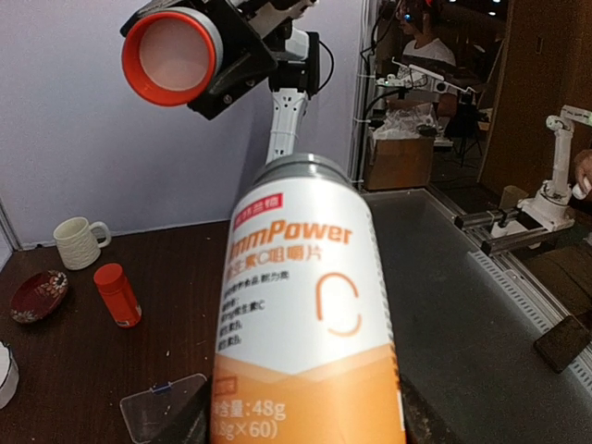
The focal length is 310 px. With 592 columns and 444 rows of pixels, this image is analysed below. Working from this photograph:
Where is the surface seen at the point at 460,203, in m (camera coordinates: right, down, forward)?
(1.304, -0.240, 2.378)

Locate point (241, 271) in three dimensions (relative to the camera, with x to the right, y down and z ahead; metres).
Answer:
(-0.016, 0.010, 0.079)

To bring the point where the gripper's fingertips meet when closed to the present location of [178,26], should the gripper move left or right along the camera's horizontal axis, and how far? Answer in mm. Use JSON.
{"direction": "left", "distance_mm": 63}

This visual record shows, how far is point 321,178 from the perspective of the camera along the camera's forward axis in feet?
0.304

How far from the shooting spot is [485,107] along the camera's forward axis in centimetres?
295.1

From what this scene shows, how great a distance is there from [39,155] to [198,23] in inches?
30.34

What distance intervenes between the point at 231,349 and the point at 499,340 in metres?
0.548

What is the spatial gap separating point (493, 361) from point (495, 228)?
433mm

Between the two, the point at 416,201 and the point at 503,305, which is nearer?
the point at 503,305

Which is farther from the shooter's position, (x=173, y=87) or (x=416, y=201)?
(x=416, y=201)

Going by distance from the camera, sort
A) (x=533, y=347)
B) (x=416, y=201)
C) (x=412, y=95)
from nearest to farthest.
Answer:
(x=533, y=347) → (x=412, y=95) → (x=416, y=201)

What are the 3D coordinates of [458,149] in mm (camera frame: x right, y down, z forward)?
(1896, -1013, 3426)

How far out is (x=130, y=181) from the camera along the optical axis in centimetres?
68.5

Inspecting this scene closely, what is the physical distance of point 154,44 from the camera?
13.0 cm

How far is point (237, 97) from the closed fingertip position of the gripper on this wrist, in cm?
19.3

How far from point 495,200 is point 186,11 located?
9.693 feet

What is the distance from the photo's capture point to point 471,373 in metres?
0.402

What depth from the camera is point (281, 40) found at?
1.040 ft

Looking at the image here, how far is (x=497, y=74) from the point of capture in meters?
2.426

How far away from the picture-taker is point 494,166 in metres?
2.531

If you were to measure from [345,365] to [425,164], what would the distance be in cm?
92.2

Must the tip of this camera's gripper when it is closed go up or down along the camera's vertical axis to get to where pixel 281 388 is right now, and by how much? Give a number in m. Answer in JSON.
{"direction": "up", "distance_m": 0.022}

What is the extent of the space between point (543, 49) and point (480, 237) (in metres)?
2.290

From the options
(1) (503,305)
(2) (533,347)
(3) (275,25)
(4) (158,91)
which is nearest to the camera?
(4) (158,91)

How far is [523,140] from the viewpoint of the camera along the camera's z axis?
213.1 centimetres

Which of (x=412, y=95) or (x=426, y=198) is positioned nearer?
(x=412, y=95)

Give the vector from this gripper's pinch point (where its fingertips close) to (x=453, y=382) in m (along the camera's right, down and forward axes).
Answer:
(0.223, 0.173, 0.300)
